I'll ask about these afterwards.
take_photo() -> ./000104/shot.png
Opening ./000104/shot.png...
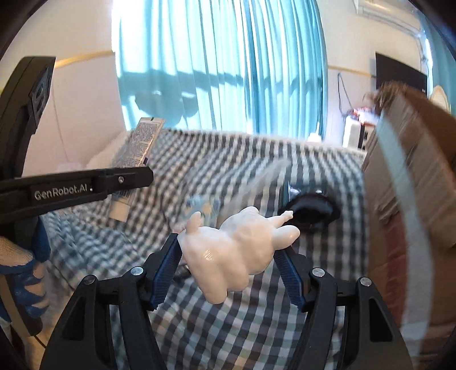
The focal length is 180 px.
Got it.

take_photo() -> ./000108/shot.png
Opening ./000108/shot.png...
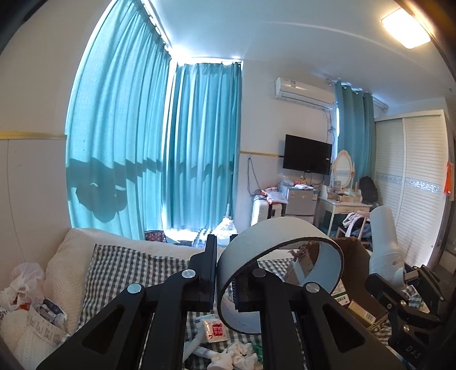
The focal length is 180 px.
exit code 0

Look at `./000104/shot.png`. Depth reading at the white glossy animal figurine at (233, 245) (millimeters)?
Estimated at 92 millimetres.
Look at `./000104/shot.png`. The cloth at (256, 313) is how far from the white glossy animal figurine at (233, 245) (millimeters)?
112 millimetres or so.
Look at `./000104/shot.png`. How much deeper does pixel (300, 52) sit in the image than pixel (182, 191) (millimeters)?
Estimated 1021 millimetres.
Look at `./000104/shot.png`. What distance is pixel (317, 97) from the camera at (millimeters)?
Approximately 1548 millimetres.
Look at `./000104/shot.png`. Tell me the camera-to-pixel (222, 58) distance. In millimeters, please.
It's 1322 millimetres away.
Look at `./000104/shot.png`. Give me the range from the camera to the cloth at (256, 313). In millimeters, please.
Looks like 146 millimetres.
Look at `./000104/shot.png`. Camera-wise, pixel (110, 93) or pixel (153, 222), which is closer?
It looks like pixel (153, 222) is nearer.
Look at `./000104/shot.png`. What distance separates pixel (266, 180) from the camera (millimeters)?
Roughly 257 millimetres from the viewpoint.
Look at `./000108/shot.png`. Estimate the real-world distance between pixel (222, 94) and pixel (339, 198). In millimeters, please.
About 2016 millimetres apart.
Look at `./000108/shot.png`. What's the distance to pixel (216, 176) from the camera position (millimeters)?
Estimated at 2213 millimetres.
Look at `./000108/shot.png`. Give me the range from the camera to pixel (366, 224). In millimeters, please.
Estimated at 1330 millimetres.
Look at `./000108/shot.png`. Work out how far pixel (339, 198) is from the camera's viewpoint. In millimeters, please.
The camera is 1878 millimetres from pixel (339, 198).
